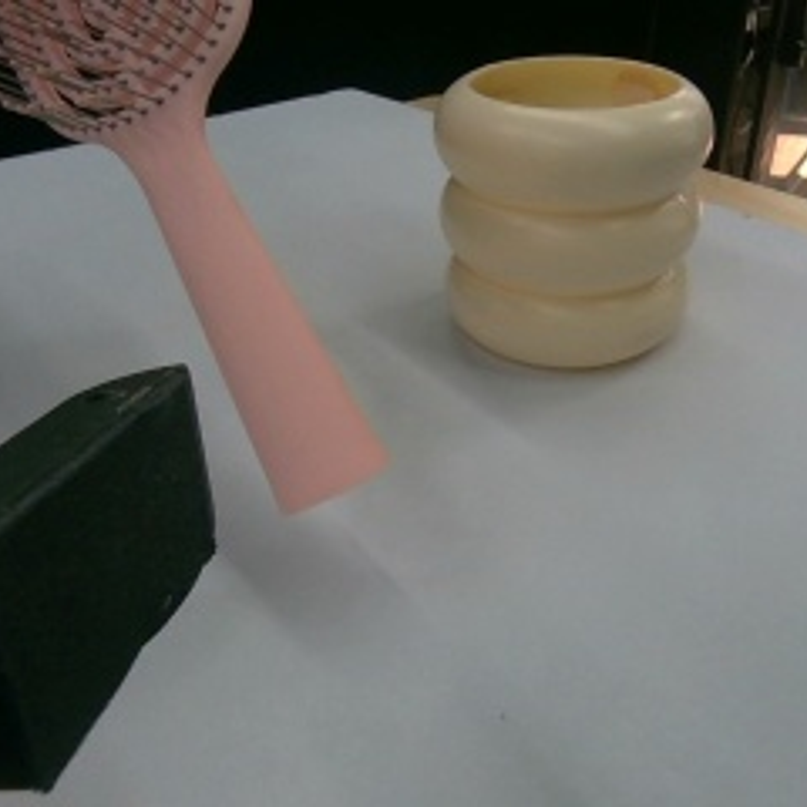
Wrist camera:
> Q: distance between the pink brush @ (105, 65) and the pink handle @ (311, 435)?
Best guess: 10.2cm.
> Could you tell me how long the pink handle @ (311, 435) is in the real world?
Around 9.6cm, longest side.
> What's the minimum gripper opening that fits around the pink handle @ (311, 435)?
Around 2.3cm, I'd say.
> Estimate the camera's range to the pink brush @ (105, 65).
17.6cm.
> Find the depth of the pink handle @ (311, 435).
Maybe 18.0cm.
